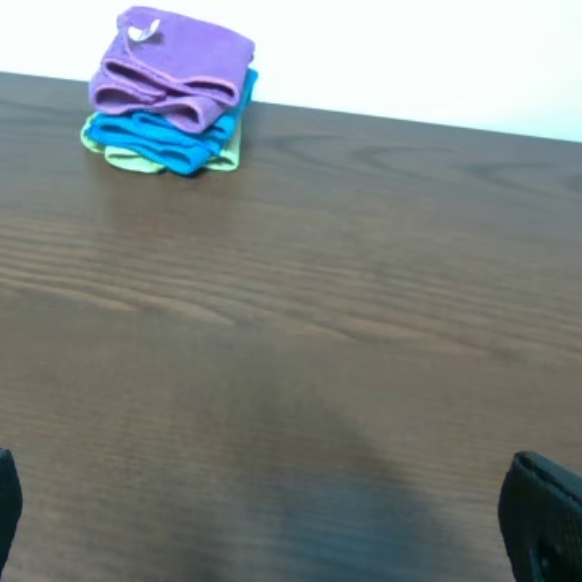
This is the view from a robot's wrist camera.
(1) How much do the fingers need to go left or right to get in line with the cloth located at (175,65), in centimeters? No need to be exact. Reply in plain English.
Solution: The off-center distance of the cloth located at (175,65) from the gripper centerline is 6 cm to the left.
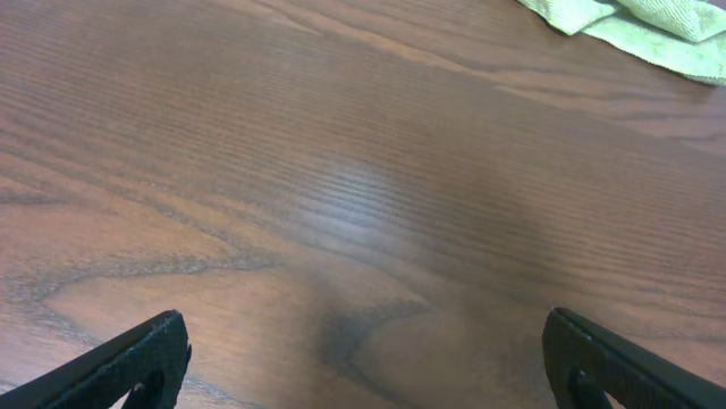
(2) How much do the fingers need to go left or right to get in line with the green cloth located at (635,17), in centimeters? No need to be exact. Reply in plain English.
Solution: The off-center distance of the green cloth located at (635,17) from the gripper centerline is 26 cm to the right.
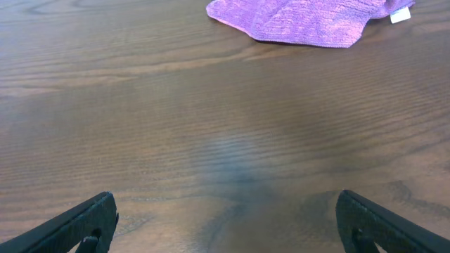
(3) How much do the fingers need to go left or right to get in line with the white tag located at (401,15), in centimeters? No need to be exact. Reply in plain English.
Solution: The off-center distance of the white tag located at (401,15) from the gripper centerline is 24 cm to the right.
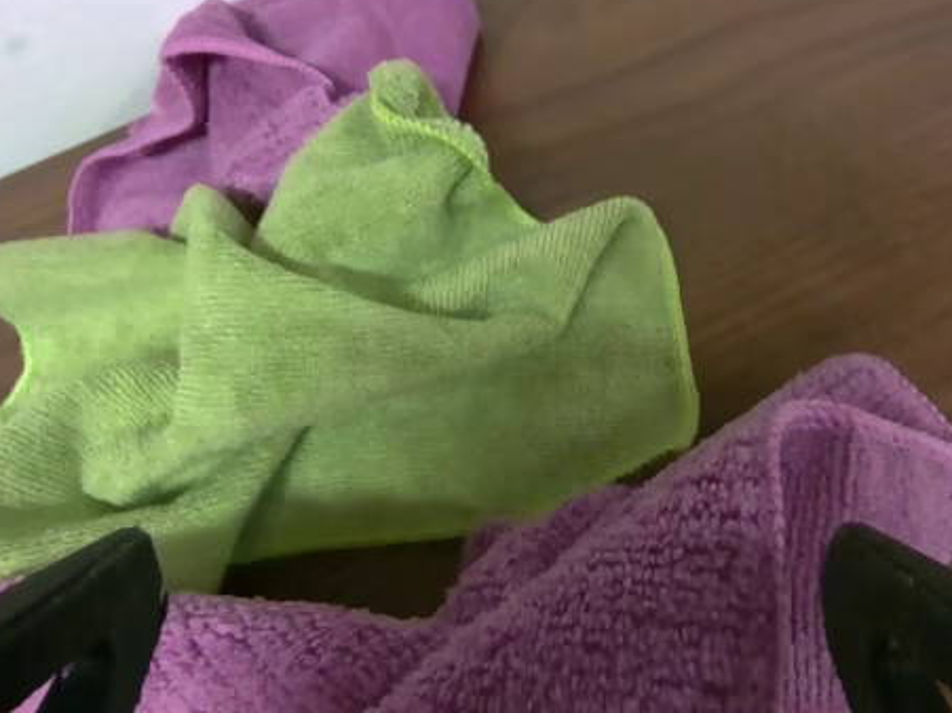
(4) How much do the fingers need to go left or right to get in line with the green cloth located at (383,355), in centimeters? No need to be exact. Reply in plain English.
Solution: The off-center distance of the green cloth located at (383,355) from the gripper centerline is 3 cm to the left.
